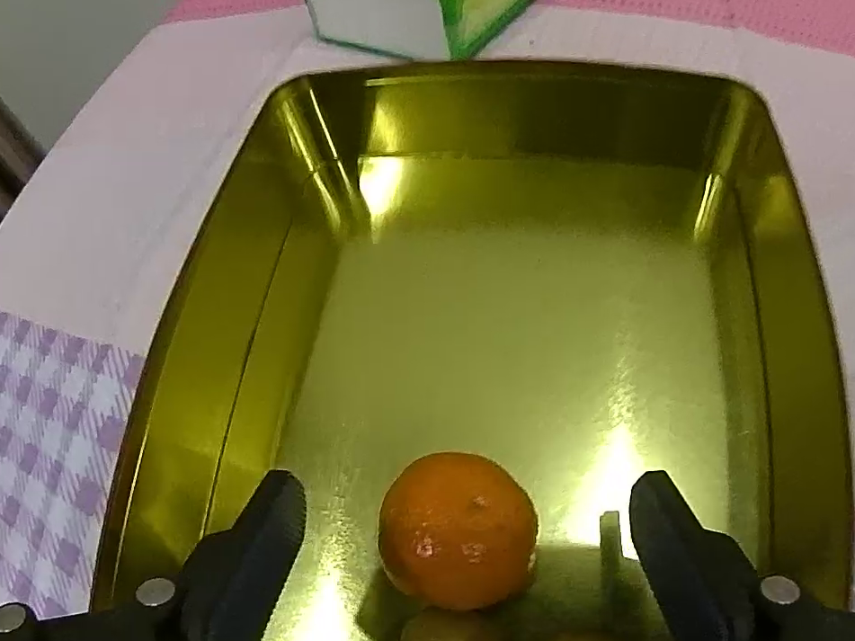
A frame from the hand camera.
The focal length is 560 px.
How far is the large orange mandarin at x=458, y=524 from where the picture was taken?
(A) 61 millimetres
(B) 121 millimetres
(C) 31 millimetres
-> B
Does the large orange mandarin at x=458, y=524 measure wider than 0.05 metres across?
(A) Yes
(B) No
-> B
